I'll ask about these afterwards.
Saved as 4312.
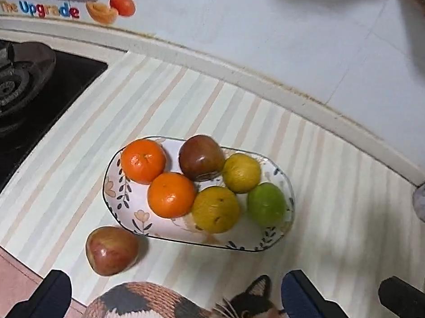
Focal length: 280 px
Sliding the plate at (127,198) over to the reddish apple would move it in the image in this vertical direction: down.
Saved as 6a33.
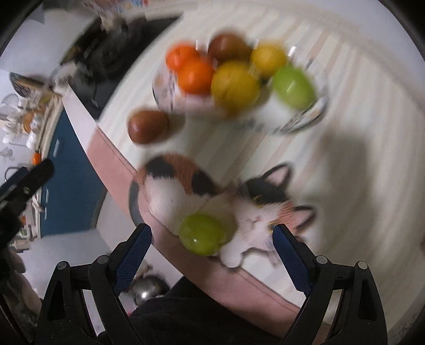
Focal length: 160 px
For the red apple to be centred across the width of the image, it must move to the right.
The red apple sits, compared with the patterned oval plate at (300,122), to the left in the photo.
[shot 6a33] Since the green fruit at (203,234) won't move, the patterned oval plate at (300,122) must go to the left in the image to meet it.
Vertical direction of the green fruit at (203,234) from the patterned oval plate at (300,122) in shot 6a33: down
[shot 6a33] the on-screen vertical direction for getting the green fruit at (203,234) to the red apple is up
